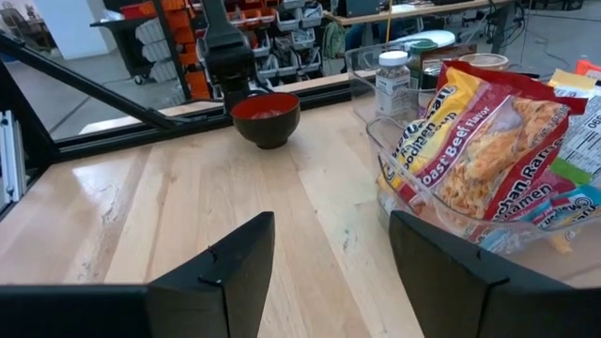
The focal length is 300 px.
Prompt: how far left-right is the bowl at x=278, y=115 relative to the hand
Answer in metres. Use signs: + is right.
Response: -0.047

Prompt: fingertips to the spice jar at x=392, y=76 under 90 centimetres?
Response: yes

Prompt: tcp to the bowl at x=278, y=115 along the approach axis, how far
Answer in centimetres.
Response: 35.8

